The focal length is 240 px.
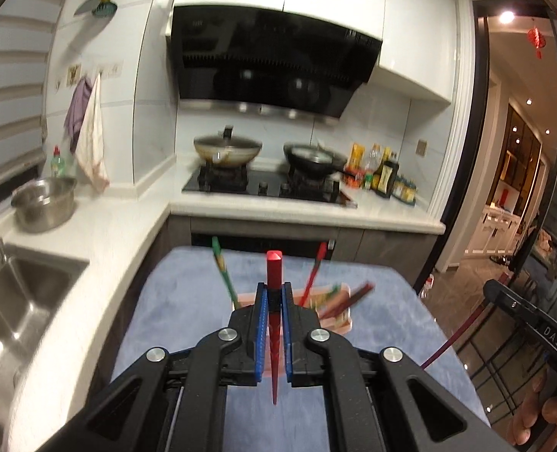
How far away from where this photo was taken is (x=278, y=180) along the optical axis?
1176 millimetres

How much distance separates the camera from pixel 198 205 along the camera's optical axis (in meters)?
0.803

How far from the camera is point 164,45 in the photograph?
0.675 metres

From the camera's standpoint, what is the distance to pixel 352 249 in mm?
1018

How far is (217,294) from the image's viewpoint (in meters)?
0.507

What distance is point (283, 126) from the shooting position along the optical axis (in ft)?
4.166

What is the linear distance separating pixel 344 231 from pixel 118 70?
1.078 meters

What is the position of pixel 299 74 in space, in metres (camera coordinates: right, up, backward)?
(0.102, 0.727, -0.961)

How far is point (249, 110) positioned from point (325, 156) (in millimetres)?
497

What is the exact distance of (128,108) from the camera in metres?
0.602

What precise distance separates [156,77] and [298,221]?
836 millimetres

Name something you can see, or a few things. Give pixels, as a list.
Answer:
- bright red chopstick [274, 270]
- sink [10, 308]
- pink slotted utensil holder [341, 320]

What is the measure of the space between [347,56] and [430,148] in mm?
746

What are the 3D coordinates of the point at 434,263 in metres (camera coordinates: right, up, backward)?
(0.948, -0.225, -1.192)

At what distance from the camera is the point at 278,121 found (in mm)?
1250

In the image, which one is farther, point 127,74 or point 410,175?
point 410,175

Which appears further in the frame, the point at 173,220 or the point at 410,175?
the point at 410,175
